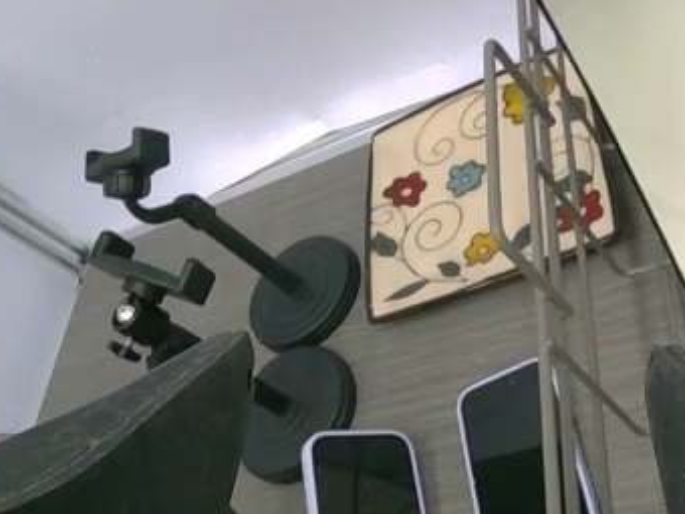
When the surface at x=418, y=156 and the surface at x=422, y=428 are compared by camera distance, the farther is the surface at x=418, y=156.
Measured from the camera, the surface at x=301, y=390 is 628 mm away.
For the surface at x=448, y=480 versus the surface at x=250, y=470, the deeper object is the surface at x=250, y=470.
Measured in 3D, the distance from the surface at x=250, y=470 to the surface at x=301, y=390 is 72 mm.
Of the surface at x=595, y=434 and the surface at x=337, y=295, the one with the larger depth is the surface at x=337, y=295.
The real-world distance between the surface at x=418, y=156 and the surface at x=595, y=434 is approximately 315 mm.
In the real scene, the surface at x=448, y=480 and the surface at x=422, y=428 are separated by 47 mm, point to point.
